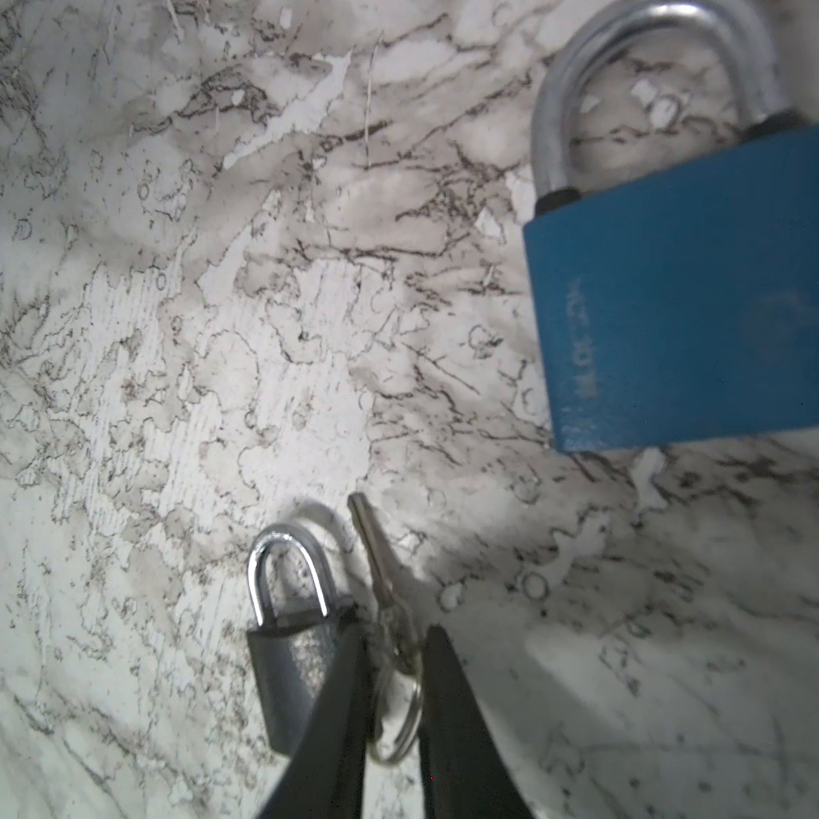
**Question:** Pick whichever of the silver shackle seen at 743,58 and the padlock seen at 707,299 is closer to the fingertips.
**Answer:** The padlock

